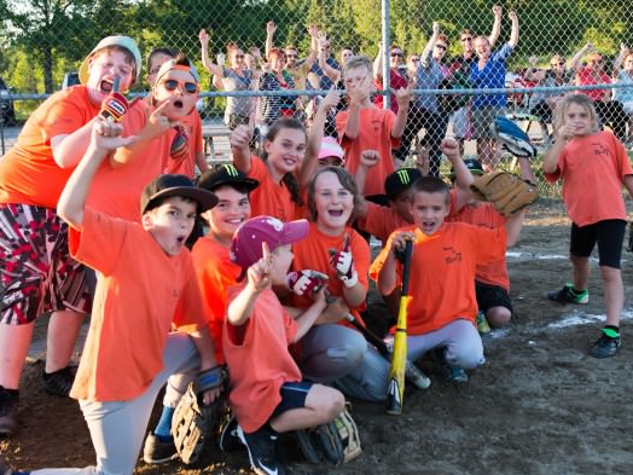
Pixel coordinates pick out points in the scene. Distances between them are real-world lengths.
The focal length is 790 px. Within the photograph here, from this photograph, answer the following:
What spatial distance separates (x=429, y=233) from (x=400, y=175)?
55cm

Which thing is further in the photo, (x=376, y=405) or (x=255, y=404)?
(x=376, y=405)

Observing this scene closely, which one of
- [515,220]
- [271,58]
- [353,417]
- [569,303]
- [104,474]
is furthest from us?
[271,58]

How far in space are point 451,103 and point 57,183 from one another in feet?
20.9

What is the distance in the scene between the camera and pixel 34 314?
362 cm

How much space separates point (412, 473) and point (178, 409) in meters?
0.98

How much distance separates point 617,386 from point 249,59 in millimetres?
6919

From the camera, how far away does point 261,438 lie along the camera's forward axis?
3152 mm

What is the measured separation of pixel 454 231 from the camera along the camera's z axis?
4.33 metres

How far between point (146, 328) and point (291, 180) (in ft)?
5.36

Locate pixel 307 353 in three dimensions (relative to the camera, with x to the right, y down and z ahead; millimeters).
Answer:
(-43, 549, 3748)

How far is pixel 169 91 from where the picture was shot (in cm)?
354

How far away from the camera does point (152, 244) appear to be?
2980 millimetres

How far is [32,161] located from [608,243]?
3.21 metres

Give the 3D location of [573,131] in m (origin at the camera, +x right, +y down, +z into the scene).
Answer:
(1.56, -0.64, 4.80)

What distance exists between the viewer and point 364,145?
214 inches

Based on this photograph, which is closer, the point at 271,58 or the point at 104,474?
the point at 104,474

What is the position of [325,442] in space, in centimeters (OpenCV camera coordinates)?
(4, 83, 318)

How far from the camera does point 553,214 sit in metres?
8.68

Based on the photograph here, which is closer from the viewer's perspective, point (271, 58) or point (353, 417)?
point (353, 417)

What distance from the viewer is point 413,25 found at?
1630cm

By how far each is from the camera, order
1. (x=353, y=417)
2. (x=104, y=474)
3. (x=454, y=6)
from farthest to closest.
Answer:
(x=454, y=6)
(x=353, y=417)
(x=104, y=474)

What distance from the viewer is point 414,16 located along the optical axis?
1607cm
